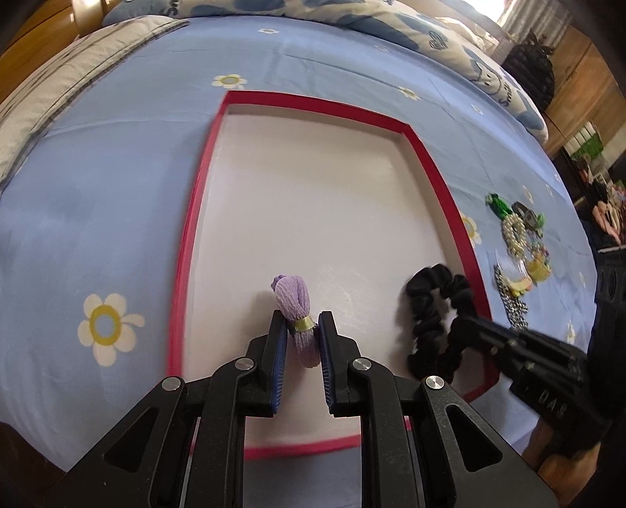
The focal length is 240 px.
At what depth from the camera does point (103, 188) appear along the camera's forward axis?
0.481 feet

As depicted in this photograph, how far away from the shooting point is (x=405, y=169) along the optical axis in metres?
0.233

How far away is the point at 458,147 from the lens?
0.297 meters

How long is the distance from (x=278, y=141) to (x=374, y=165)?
9.6 centimetres

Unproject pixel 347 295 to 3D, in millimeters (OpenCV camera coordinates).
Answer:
(30, 25, 154)

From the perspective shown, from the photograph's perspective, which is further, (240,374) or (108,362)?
(108,362)

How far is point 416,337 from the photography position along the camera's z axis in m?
0.150

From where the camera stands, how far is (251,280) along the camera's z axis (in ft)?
0.476

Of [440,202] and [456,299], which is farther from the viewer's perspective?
[440,202]

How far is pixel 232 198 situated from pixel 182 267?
6.7 cm

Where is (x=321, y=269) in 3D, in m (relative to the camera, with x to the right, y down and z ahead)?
(0.013, 0.008, 0.159)

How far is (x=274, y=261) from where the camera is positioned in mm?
154

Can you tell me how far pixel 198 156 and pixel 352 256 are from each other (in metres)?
0.150

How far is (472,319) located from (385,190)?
136mm

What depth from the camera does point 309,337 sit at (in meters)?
0.113

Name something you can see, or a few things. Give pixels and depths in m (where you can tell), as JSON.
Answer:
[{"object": "red tray", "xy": [442, 188], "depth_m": 0.203}, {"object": "purple hair tie", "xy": [294, 313]}]

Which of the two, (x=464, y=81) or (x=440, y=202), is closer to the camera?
(x=440, y=202)

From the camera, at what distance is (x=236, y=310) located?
0.135 m
